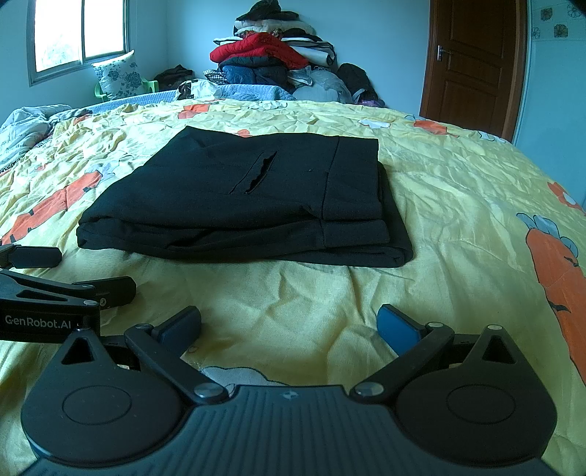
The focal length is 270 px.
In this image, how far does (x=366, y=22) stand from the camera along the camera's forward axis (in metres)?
1.669

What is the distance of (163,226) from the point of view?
185mm

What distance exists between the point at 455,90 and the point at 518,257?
2.420 metres

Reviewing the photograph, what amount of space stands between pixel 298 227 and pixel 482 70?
261.9 centimetres

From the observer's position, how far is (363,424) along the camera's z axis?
45 mm

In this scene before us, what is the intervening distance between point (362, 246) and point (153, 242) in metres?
0.145

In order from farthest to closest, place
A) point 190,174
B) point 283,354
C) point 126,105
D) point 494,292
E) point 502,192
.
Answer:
point 126,105 → point 502,192 → point 190,174 → point 494,292 → point 283,354

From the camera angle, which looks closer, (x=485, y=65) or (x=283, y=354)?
(x=283, y=354)

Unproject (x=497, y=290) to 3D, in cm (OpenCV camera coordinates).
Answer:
(14.6, 3.1, 14.9)

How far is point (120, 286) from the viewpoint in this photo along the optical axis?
0.460 ft

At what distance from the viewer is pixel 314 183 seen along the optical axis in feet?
0.696

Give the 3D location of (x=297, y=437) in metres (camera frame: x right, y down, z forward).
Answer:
(0.001, 0.036, 0.042)

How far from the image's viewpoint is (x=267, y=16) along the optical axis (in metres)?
1.524

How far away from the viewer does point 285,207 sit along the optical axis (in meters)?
0.186

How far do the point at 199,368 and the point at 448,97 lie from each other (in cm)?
259.3

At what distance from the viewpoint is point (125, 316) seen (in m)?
0.139

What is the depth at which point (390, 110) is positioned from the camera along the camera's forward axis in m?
0.592

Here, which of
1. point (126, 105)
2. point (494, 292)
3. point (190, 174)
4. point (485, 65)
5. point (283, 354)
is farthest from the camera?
point (485, 65)

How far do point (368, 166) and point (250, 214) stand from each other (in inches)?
4.65

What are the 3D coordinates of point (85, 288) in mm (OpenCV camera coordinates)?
(-106, 22, 112)

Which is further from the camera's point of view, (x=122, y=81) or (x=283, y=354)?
(x=122, y=81)

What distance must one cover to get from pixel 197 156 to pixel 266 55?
5.552 ft
